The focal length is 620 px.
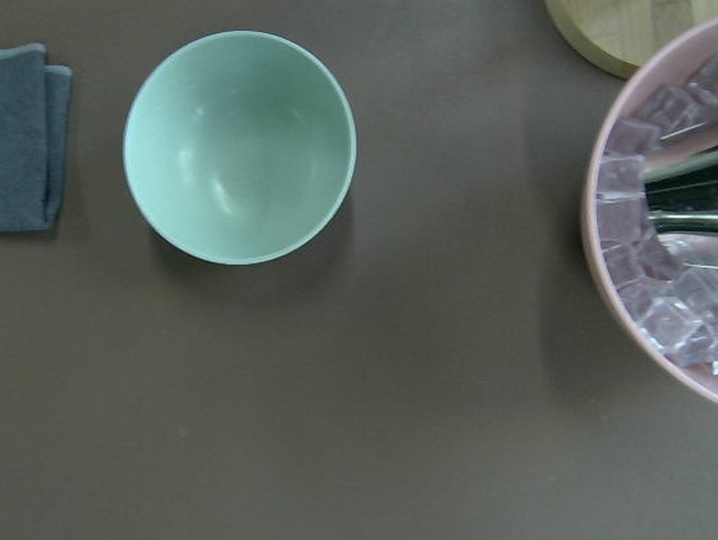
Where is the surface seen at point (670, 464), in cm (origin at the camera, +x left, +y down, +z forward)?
(-18.8, 11.7, 38.0)

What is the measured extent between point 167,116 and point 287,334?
0.157 m

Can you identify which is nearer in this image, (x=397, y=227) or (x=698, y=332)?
(x=698, y=332)

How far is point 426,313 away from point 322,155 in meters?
0.119

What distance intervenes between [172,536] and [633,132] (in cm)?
36.6

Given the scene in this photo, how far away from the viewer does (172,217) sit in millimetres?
373

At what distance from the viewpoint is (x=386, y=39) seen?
1.324 feet

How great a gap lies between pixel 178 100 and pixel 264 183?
7.4cm

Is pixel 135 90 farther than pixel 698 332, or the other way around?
pixel 135 90

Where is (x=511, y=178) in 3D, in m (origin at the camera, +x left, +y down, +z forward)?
(-0.096, -0.058, 0.394)

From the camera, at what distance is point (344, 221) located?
40.0 cm

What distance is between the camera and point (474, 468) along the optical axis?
38.7 cm

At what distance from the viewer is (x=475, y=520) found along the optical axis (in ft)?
1.266

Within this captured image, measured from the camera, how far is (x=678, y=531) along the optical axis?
1.241 feet

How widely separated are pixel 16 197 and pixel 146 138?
112 millimetres

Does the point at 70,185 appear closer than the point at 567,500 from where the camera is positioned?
No

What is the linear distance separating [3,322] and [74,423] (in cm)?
8.4

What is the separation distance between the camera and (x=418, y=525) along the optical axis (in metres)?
0.388

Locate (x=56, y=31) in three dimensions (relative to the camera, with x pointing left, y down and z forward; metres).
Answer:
(0.210, -0.166, 0.419)

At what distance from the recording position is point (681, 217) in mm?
301

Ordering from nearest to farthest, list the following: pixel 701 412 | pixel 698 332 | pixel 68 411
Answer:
pixel 698 332
pixel 701 412
pixel 68 411

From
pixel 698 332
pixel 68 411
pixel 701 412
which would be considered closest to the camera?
pixel 698 332

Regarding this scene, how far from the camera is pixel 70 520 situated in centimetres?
40.2
